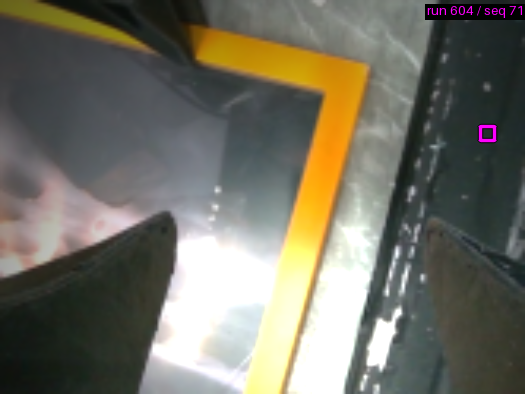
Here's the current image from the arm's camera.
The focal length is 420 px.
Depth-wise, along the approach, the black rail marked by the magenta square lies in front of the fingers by ninety-one millimetres.
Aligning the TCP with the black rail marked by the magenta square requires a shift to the right.
